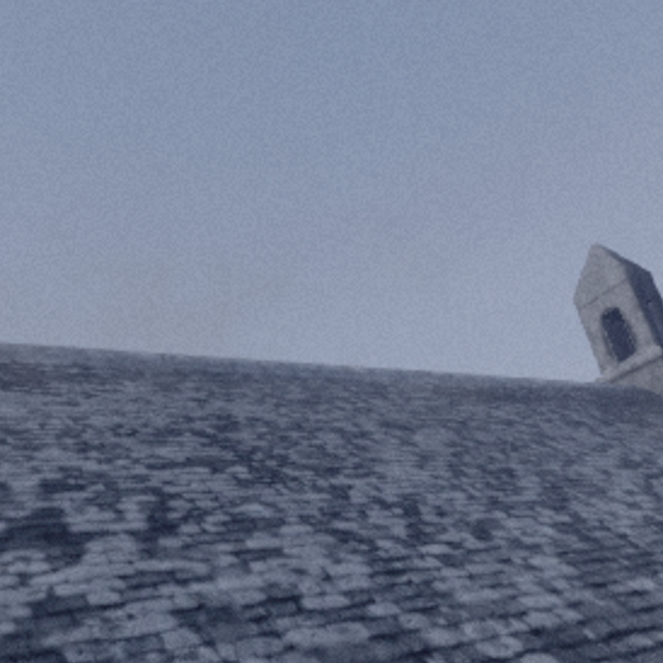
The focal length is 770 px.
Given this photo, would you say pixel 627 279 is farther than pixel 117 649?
Yes

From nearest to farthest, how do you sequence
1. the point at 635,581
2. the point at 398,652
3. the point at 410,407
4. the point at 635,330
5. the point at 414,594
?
the point at 398,652, the point at 414,594, the point at 635,581, the point at 410,407, the point at 635,330

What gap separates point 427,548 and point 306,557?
132cm

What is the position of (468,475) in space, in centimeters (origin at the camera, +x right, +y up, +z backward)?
(167, -176, -951)

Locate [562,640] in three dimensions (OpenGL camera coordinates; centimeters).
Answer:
(183, -245, -621)

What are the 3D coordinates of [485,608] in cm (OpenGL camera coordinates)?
(126, -228, -641)

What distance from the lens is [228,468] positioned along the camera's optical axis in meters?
8.21

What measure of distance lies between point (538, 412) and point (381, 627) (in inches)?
341

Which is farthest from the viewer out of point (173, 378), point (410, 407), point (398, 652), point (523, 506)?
point (410, 407)

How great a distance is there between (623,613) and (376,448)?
3707 millimetres

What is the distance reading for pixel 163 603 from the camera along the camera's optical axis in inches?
214

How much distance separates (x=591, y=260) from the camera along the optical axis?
2038 cm

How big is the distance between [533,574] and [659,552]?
2.10 metres

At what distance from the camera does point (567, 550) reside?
796 cm

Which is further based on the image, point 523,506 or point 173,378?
point 173,378

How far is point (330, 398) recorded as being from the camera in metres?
12.0

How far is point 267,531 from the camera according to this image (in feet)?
22.6

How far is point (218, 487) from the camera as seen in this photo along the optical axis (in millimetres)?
7654

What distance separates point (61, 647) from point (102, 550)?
128 cm

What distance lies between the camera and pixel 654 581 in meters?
7.71

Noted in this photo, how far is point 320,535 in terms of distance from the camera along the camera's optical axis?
700 centimetres

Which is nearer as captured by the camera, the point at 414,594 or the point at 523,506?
the point at 414,594

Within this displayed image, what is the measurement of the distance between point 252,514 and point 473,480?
3258 mm
